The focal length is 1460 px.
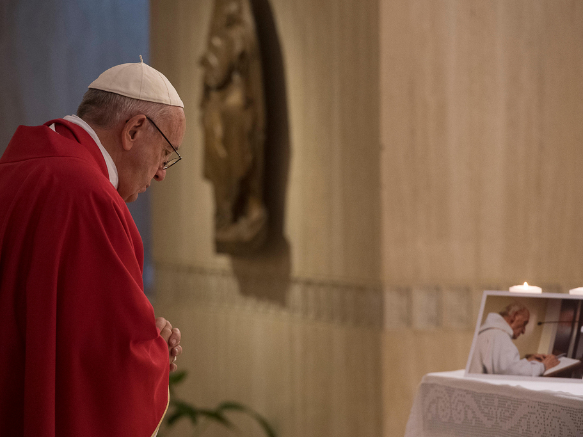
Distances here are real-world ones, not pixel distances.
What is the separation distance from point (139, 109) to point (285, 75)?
5.41 m

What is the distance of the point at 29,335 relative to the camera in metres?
3.89

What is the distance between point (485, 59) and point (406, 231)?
1109 mm

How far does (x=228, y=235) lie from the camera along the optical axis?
33.7 feet

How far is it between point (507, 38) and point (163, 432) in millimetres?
4718

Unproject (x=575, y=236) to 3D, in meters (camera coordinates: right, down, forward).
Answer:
(1.68, 0.11, 8.64)

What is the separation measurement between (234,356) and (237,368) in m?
0.11

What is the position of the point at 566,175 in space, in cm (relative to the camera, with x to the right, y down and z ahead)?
(163, -25, 867)

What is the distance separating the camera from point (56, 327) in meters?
3.96

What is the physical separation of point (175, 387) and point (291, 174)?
300 centimetres

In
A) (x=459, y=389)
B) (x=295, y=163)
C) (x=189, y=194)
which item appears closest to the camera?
(x=459, y=389)

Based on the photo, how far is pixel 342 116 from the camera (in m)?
8.96

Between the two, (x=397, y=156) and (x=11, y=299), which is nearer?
(x=11, y=299)

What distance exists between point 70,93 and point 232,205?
3.72m

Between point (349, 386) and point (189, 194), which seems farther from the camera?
point (189, 194)

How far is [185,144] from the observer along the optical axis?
1185cm

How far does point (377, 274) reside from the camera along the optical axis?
833cm

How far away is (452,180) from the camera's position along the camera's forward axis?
8.41 metres

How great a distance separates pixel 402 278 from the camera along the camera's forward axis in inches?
328

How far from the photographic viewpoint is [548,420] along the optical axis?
4650 millimetres

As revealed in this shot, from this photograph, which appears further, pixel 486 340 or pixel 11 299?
pixel 486 340

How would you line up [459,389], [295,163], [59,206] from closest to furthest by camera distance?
[59,206], [459,389], [295,163]

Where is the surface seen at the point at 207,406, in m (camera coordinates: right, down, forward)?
(-0.66, 1.47, 11.41)
